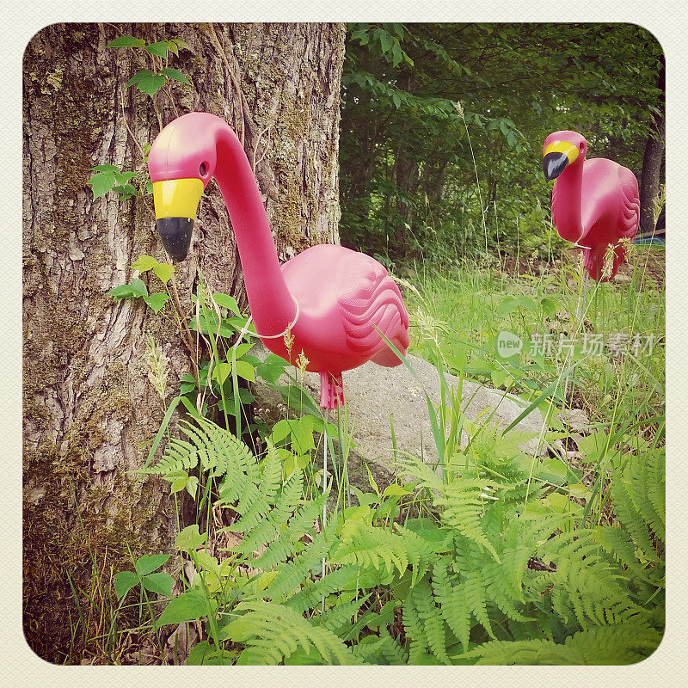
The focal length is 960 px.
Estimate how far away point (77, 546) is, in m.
1.583
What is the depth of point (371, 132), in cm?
165.7
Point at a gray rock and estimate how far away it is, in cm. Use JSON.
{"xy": [403, 414], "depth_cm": 166.8}
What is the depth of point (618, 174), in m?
1.583
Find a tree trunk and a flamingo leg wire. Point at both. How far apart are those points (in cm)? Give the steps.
Tree trunk: at (101, 252), depth ≈ 159.7 cm
Flamingo leg wire: at (325, 484), depth ≈ 157.8 cm
Difference across the image ≈ 53.6 cm
Depth difference = 159.7 - 157.8 = 1.9 cm
Distance = sqrt(difference across the image^2 + depth difference^2) = sqrt(53.6^2 + 1.9^2) = 53.6 cm
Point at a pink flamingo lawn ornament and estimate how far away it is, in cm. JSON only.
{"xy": [289, 291], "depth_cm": 151.9}
